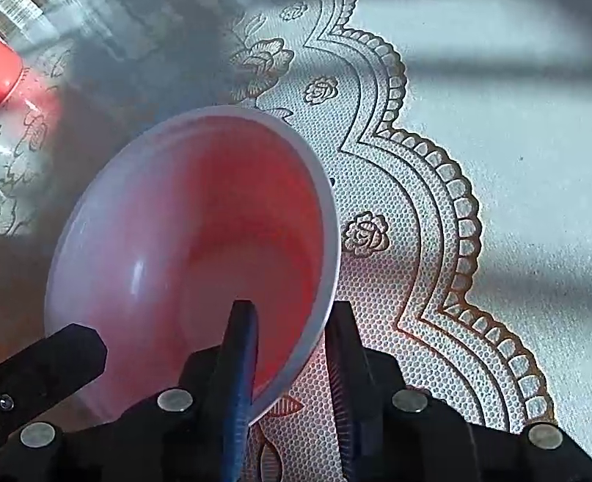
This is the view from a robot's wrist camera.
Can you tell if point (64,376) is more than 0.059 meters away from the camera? Yes
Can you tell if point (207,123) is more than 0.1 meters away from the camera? Yes
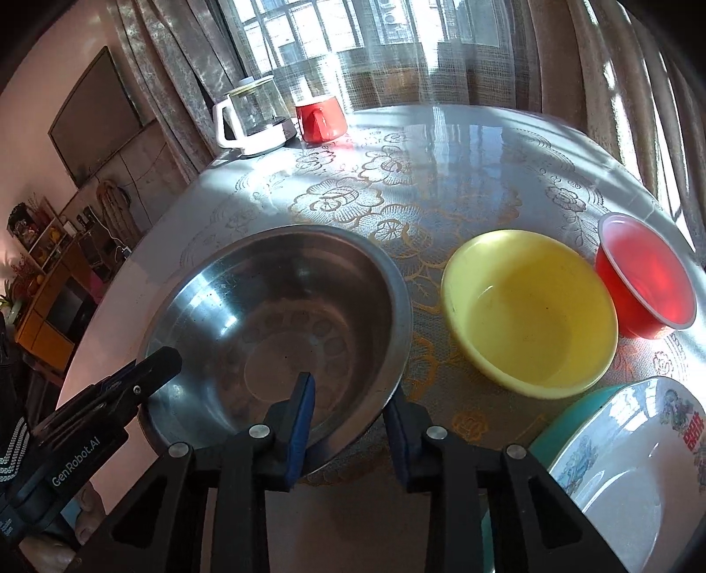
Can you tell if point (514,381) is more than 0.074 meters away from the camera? Yes
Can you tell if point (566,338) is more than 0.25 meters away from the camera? No
